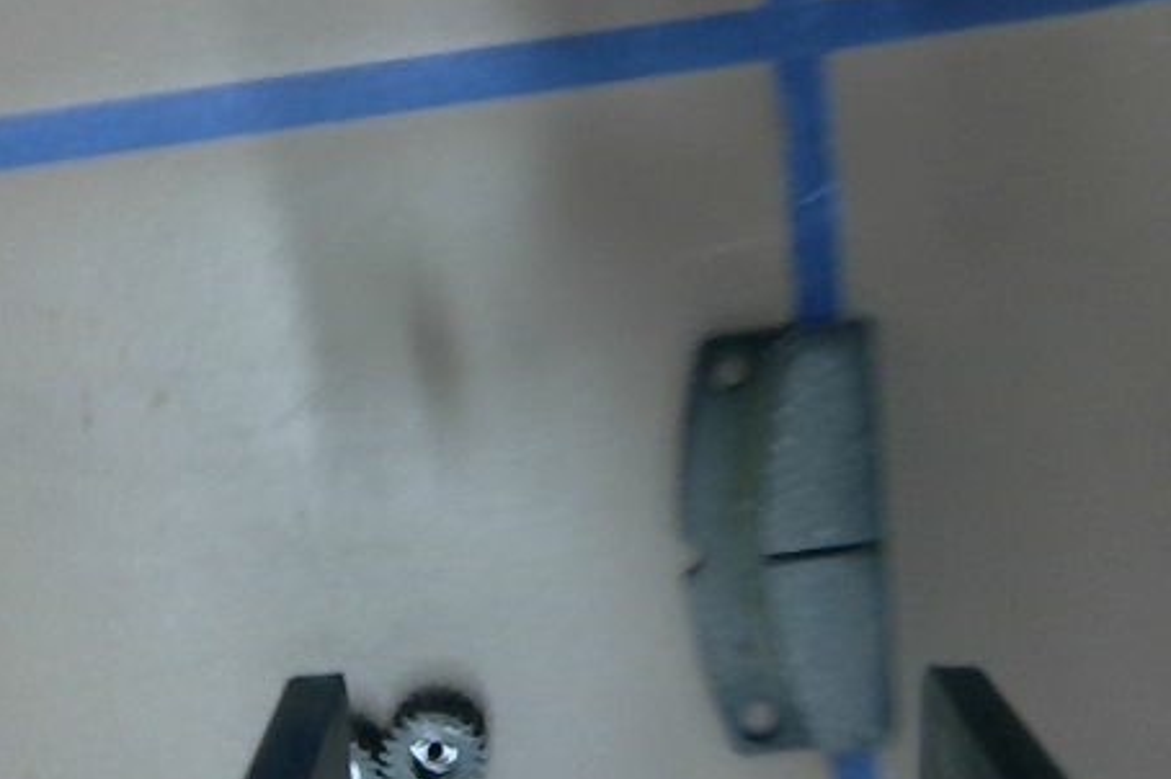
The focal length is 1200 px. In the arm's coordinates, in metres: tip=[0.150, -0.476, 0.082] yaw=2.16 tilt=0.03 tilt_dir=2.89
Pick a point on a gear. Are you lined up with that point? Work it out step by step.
Gear: at (437, 749)
Where the gripper would land: (591, 527)
Offset right in the picture ≈ -0.034 m
Offset up in the picture ≈ -0.048 m
Picture right, in the arm's axes = (cos(yaw), sin(yaw)) = (cos(2.16), sin(2.16)) = (-0.556, 0.831)
Picture up, in the arm's axes = (-sin(yaw), cos(yaw)) = (-0.831, -0.556)
Move = offset right × picture right + offset up × picture up = -0.034 × (-0.556, 0.831) + (-0.048) × (-0.831, -0.556) = (0.059, -0.002) m
Goal = tip + move = (0.150, -0.476) + (0.059, -0.002) = (0.209, -0.478) m
Distance to move = √(0.059² + (-0.002)²) = 0.059 m
Lined up (within 0.02 m)? 0.059 ≥ 0.02, so no
